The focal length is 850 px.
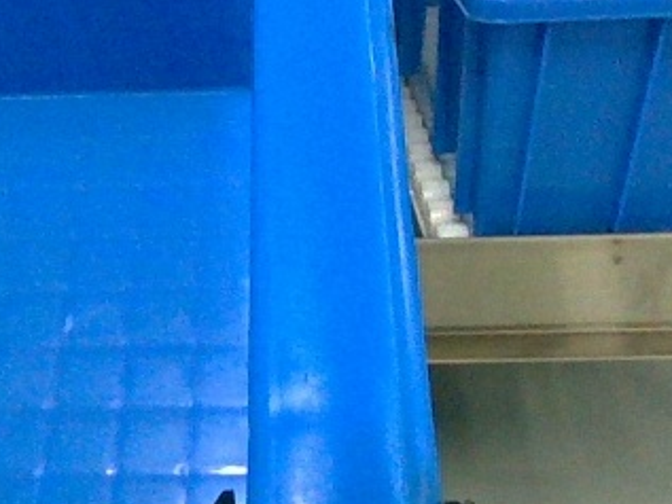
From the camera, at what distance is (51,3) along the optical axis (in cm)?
27.8

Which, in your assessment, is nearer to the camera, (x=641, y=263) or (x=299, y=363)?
(x=299, y=363)

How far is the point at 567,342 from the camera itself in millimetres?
627

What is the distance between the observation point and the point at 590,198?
0.570m

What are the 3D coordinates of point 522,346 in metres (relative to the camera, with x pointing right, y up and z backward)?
(0.135, -0.070, -0.631)

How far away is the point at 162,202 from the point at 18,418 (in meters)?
0.086

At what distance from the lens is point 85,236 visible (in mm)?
278

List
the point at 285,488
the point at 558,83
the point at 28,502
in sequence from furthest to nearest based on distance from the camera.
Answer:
the point at 558,83
the point at 28,502
the point at 285,488

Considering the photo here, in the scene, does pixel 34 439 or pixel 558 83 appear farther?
pixel 558 83

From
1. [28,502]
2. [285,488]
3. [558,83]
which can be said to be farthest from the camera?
[558,83]

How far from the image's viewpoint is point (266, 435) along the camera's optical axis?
85 millimetres

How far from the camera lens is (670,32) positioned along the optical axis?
1.621 ft

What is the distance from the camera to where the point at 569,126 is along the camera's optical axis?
535mm

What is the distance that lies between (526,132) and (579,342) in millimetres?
174

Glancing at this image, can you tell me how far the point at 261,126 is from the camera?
10.4 centimetres

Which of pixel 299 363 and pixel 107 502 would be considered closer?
pixel 299 363

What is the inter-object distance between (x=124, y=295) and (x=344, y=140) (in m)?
0.180

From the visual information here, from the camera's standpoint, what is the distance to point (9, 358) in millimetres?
255

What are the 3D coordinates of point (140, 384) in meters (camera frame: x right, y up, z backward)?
(-0.059, -0.040, -0.251)

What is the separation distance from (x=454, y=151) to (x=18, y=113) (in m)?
0.372

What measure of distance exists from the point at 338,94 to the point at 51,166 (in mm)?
211

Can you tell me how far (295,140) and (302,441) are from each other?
0.037 meters

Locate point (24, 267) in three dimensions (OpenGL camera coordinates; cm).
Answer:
(-10.2, -0.5, -27.1)
